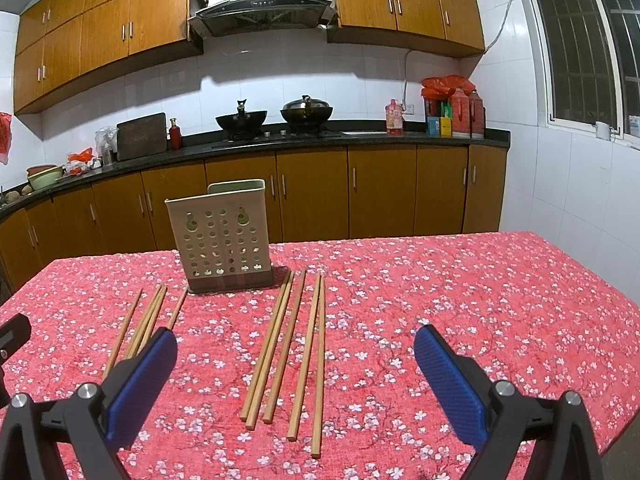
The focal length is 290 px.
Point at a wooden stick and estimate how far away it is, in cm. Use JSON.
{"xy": [268, 416], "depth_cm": 21.0}
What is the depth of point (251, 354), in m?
0.287
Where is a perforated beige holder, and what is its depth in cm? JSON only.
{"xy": [219, 229], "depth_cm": 36.6}
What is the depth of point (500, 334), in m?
0.266
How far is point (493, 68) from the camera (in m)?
1.354
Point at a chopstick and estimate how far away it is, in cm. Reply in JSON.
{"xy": [283, 300], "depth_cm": 36.9}
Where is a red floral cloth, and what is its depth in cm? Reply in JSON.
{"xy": [513, 304], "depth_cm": 30.9}
